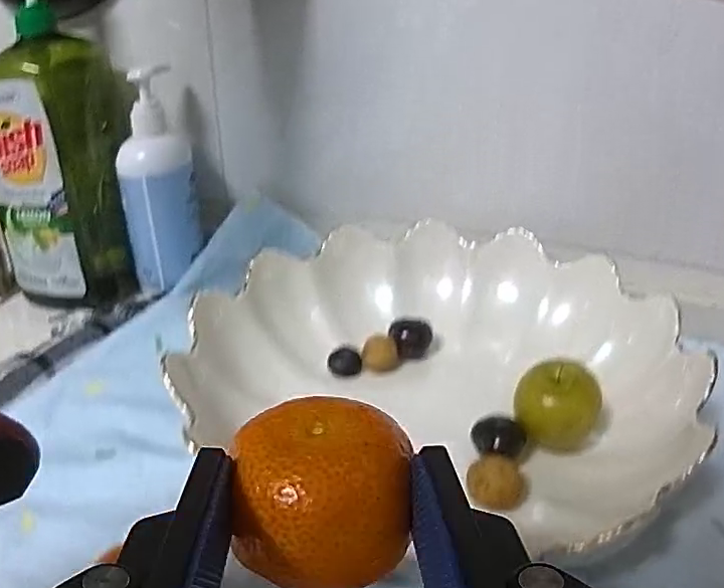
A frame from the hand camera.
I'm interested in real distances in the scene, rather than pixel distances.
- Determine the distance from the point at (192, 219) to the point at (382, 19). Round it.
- 21 cm
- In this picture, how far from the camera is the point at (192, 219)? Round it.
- 47 cm
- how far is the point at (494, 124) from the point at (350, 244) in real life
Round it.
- 13 cm
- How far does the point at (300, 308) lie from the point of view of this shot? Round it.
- 40 cm
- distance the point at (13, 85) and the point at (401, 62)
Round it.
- 28 cm
